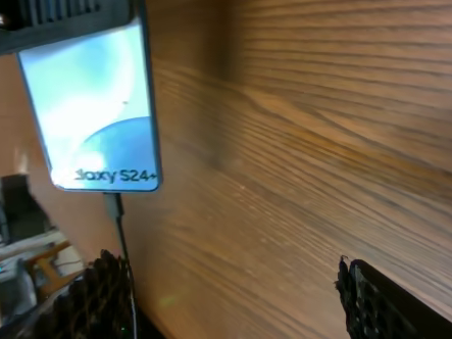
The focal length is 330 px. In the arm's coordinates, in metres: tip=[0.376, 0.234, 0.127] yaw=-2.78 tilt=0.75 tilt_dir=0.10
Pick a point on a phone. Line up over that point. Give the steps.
Phone: at (86, 73)
Where the gripper would land: (399, 171)
Error right in the image ≈ -0.143 m
Error up in the image ≈ 0.054 m
Image right, in the arm's axes = (cos(yaw), sin(yaw)) = (cos(-2.78), sin(-2.78)) = (-0.935, -0.354)
Image up, in the arm's axes = (-sin(yaw), cos(yaw)) = (0.354, -0.935)
Move = error right * image right + error up * image up = -0.143 * (-0.935, -0.354) + 0.054 * (0.354, -0.935) = (0.153, 0.000) m
New position = tip + move = (0.376, 0.234) + (0.153, 0.000) = (0.529, 0.234) m
Length of the move = sqrt(0.153^2 + 0.000^2) = 0.153 m
Lined up already (within 0.02 m)? 0.153 >= 0.02, so no
